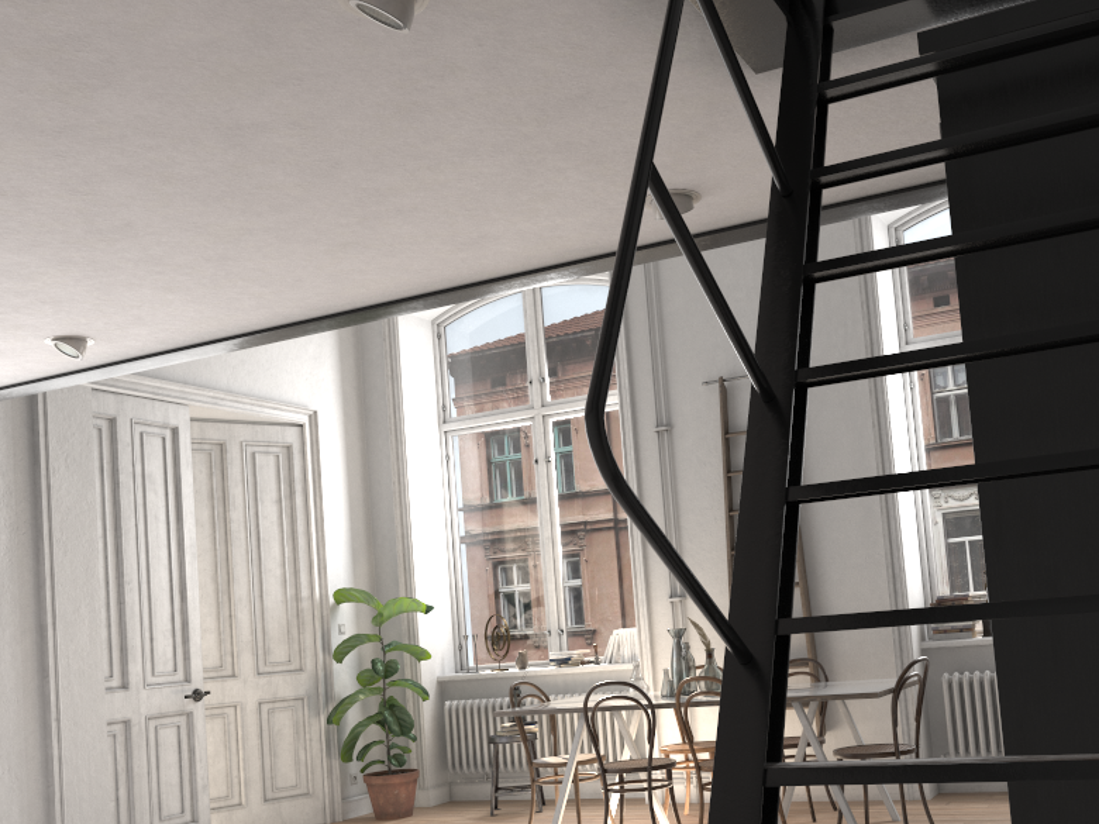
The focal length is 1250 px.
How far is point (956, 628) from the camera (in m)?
7.941
